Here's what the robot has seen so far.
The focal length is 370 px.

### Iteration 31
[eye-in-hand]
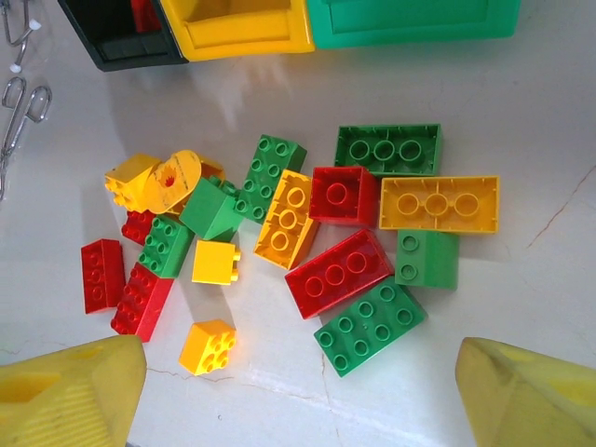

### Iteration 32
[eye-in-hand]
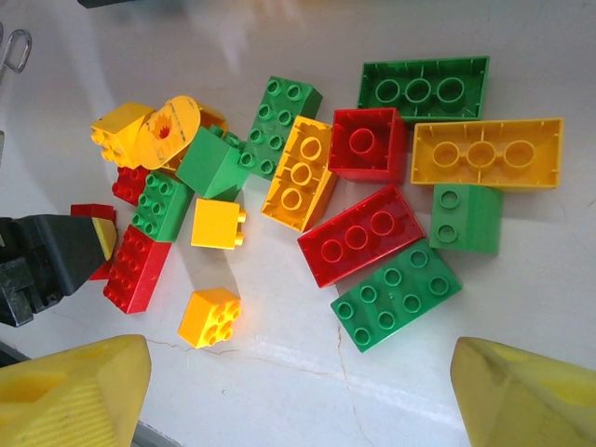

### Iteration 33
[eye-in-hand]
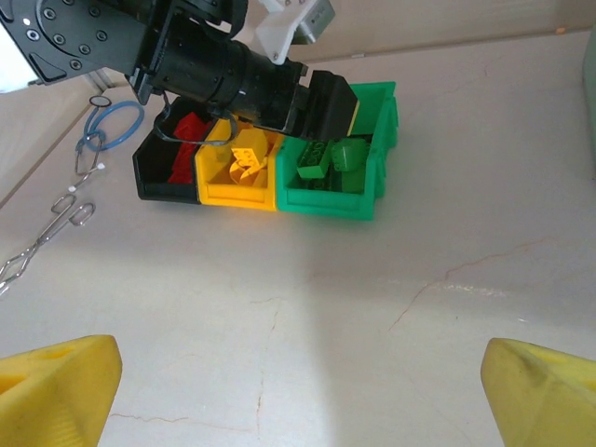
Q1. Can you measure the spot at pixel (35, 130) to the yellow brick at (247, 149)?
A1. About 0.646 m

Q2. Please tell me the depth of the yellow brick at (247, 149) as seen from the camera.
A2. About 0.469 m

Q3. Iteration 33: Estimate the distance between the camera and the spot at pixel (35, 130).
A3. About 0.822 m

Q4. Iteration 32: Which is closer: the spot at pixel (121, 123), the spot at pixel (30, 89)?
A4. The spot at pixel (121, 123)

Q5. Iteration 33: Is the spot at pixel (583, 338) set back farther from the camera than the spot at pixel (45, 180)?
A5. No

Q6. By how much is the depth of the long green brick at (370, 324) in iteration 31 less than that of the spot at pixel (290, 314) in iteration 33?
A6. 0.183 m

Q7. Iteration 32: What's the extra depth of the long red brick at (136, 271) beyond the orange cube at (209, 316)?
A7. About 0.046 m

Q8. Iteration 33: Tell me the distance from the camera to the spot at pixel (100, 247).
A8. About 0.566 m

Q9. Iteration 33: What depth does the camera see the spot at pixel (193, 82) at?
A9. About 0.279 m

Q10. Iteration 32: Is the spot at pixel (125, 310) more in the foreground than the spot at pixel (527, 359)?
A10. No

